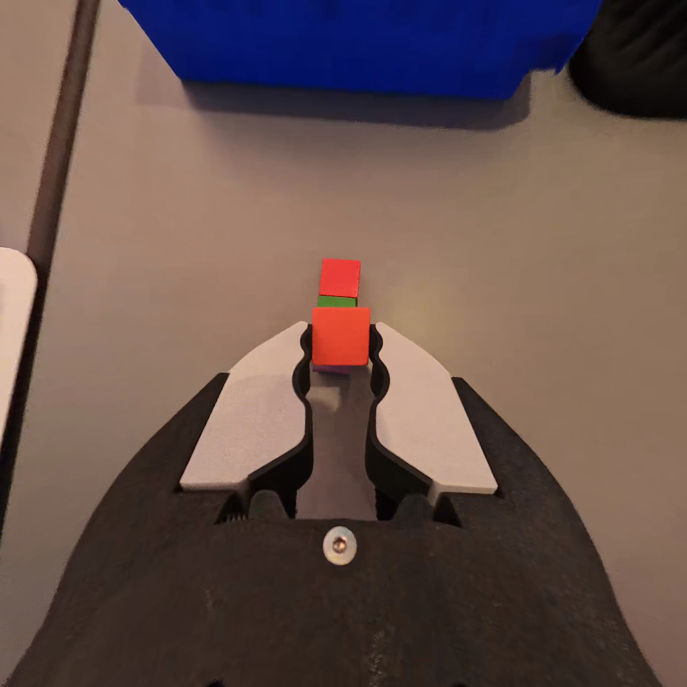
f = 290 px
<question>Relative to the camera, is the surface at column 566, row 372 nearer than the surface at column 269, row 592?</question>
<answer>No</answer>
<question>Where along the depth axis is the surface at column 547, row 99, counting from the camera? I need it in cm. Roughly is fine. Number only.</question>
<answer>22</answer>
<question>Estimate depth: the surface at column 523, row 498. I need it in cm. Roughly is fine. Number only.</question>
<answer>6</answer>
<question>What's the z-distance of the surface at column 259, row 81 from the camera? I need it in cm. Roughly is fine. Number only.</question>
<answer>23</answer>
